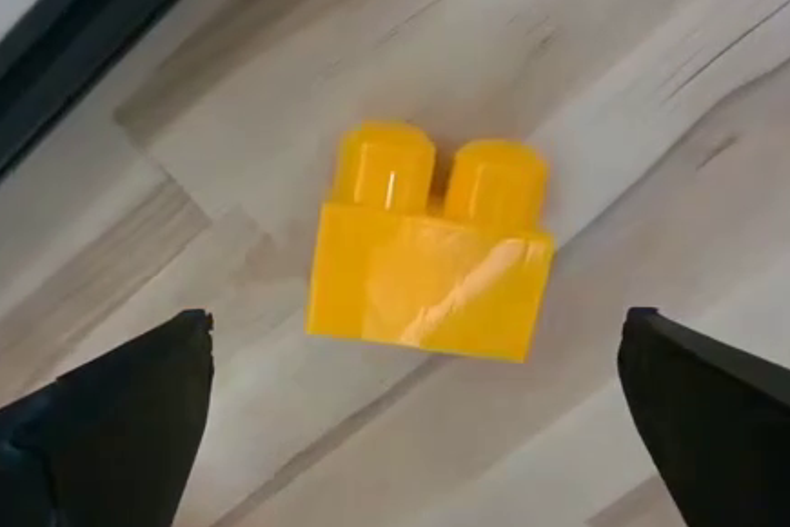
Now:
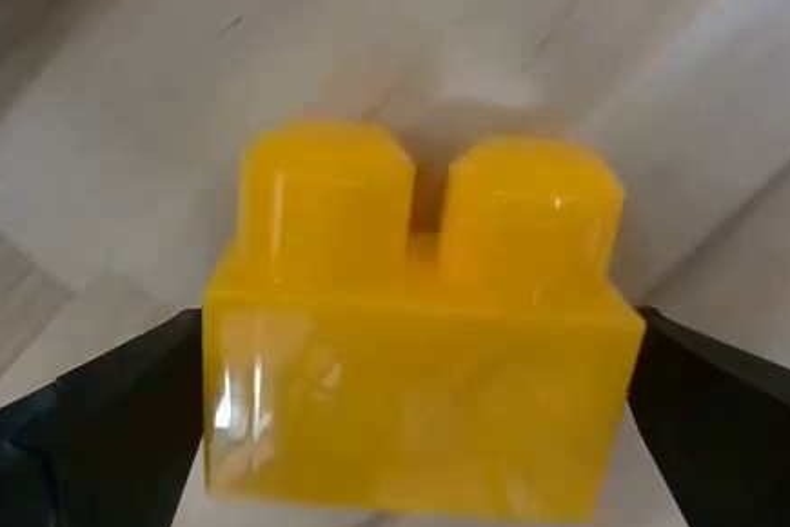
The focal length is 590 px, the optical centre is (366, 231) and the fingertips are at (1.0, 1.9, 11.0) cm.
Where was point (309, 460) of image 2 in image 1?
[366, 312]
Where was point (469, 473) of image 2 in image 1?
[457, 326]
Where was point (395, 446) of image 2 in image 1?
[416, 306]
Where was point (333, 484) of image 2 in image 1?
[378, 328]
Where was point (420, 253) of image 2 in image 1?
[434, 204]
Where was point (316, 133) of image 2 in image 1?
[385, 128]
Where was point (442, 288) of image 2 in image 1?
[447, 217]
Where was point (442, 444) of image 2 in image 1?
[443, 307]
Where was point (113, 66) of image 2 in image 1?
[262, 83]
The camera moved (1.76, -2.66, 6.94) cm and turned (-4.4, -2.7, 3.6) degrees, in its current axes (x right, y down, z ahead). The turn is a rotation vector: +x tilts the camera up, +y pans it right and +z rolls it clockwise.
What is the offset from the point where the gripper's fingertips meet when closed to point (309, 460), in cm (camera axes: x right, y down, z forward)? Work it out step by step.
In image 1: (366, 312)
Lens distortion: small
With the camera's turn undone = (366, 312) rotated by (4.4, 2.7, -3.6) degrees = (397, 265)
Shift in y = 265 − 460 = -195 px
Pixels from centre = 265 − 231 = 34 px
Depth = (focal length × move down − pixels from centre × move ahead) / shift = (590 × (-2.66) − 34 × 6.94) / (-195) = (-1569.4 − 235.96) / (-195) = -1805.36 / (-195) = 9.3 cm
Right of the camera = (x − centre x) × depth / focal length = (309 − 366) × 9.3 / 590 = -0.9 cm
Down from the camera = (y − centre y) × depth / focal length = (460 − 231) × 9.3 / 590 = 3.6 cm
From the fingertips = (right, down, depth) − fingertips = (-0.9, 3.6, 9.3) − (1.0, 1.9, 11.0) = (-1.9, 1.7, -1.7) cm
Between the fingers? maybe
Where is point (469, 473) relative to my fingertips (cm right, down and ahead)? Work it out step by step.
In image 1: (457, 326)
Lens distortion: small
With the camera's turn undone = (457, 326) rotated by (4.4, 2.7, -3.6) degrees = (489, 274)
Shift in y = 274 − 473 = -199 px
Pixels from centre = 274 − 231 = 43 px
Depth = (focal length × move down − pixels from centre × move ahead) / shift = (590 × (-2.66) − 43 × 6.94) / (-199) = (-1569.4 − 298.42) / (-199) = -1867.82 / (-199) = 9.4 cm
Right of the camera = (x − centre x) × depth / focal length = (469 − 366) × 9.4 / 590 = 1.6 cm
Down from the camera = (y − centre y) × depth / focal length = (473 − 231) × 9.4 / 590 = 3.9 cm
From the fingertips = (right, down, depth) − fingertips = (1.6, 3.9, 9.4) − (1.0, 1.9, 11.0) = (0.6, 2.0, -1.6) cm
Between the fingers? maybe
